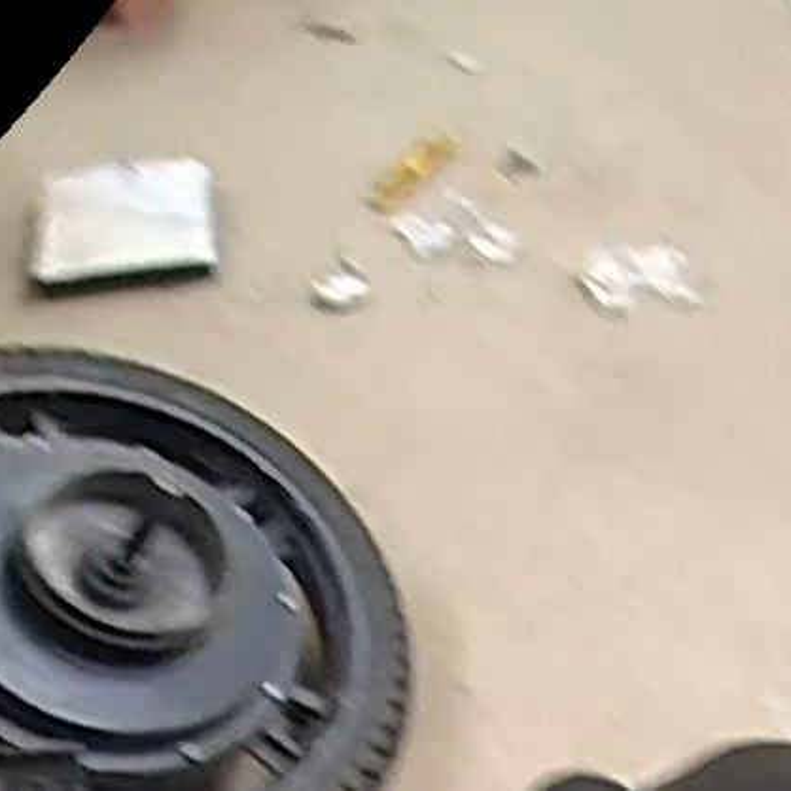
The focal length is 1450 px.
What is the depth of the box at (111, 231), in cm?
140.1
